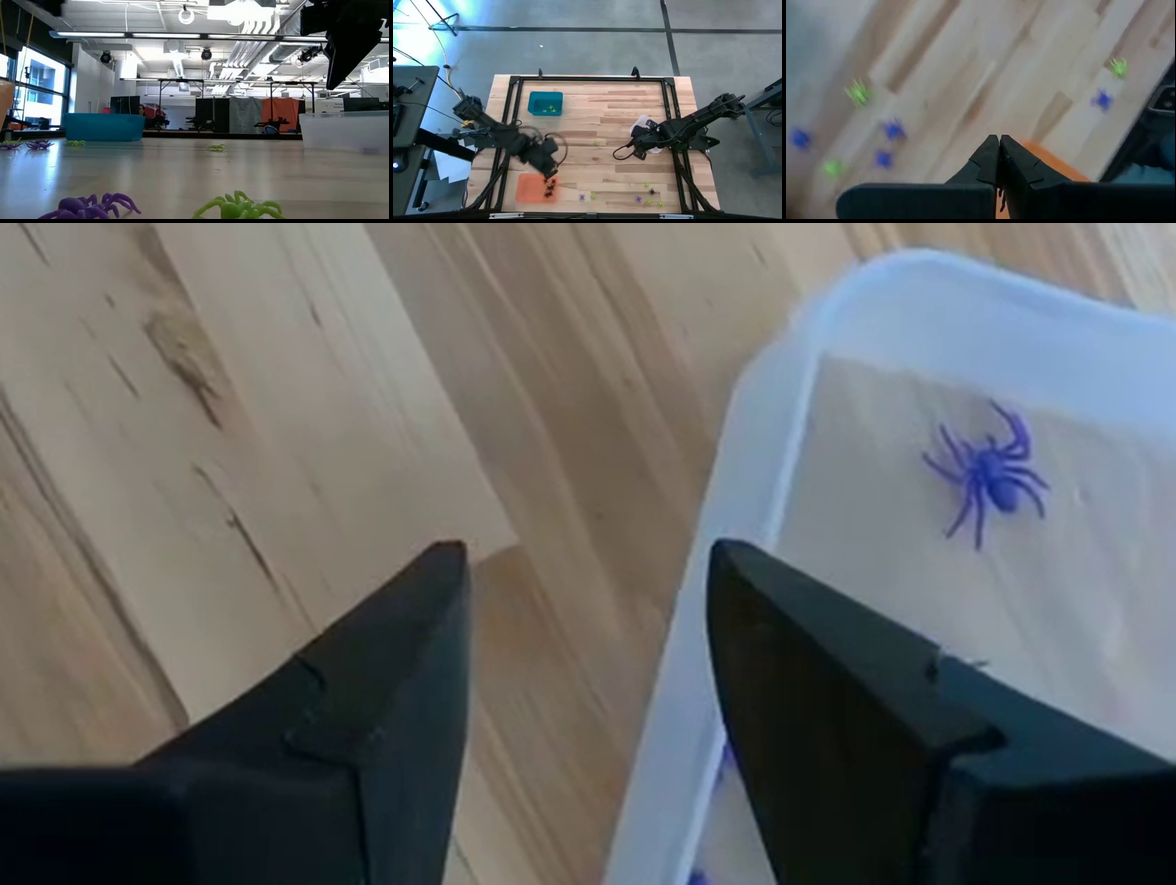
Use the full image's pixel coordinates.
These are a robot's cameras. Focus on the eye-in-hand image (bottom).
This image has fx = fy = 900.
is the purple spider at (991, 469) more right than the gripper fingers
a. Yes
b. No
a

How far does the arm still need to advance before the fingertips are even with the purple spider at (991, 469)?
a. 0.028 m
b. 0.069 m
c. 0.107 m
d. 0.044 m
c

